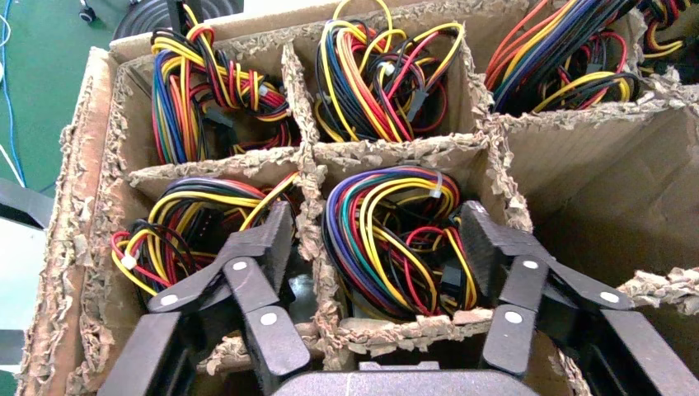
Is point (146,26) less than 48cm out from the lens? no
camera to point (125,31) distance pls 77.4cm or so.
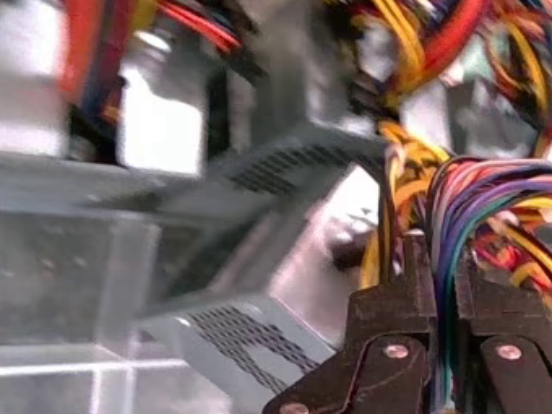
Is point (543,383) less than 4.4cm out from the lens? no
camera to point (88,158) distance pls 26.5cm or so.
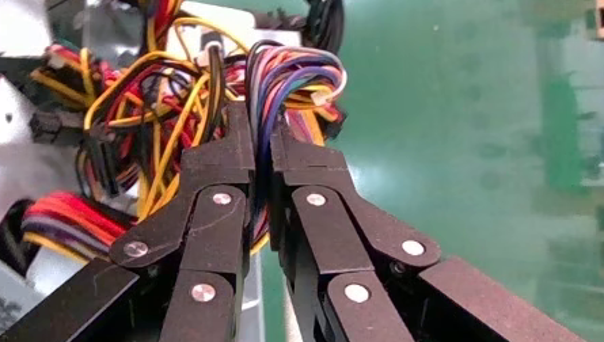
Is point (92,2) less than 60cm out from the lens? yes
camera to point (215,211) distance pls 11.4cm or so.
